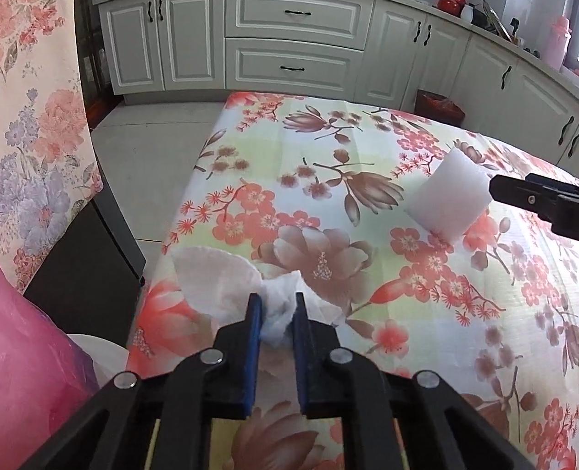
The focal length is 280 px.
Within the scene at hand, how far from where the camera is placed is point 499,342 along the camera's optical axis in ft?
0.506

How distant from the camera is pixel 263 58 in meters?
1.290

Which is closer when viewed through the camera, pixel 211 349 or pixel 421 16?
pixel 211 349

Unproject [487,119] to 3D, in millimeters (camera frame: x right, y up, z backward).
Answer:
(982, 559, -1053)

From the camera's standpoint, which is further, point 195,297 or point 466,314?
point 466,314

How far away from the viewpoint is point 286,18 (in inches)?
43.56

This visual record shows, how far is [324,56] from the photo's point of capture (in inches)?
50.10

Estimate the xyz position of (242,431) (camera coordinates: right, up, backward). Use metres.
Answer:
(-0.022, -0.100, -0.118)

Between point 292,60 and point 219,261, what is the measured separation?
149.4 centimetres

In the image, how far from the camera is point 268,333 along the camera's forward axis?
4.52 inches

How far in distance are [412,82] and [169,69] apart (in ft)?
4.548

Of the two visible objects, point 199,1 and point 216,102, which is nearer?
point 199,1

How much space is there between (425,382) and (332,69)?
5.188ft

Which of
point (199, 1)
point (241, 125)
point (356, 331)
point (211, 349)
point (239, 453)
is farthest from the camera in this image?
point (199, 1)

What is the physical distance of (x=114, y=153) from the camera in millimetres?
1192

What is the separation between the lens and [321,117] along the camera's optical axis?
0.999 ft

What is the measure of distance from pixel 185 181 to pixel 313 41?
3.158ft

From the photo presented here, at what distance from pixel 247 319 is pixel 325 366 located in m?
0.037

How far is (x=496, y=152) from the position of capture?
32.4 cm

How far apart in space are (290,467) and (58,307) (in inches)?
19.89

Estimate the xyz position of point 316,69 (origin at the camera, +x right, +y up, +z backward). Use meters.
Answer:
(0.156, 0.886, -1.335)

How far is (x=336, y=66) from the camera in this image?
1.311 metres

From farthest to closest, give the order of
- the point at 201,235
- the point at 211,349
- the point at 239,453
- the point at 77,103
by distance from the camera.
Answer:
the point at 77,103
the point at 201,235
the point at 239,453
the point at 211,349
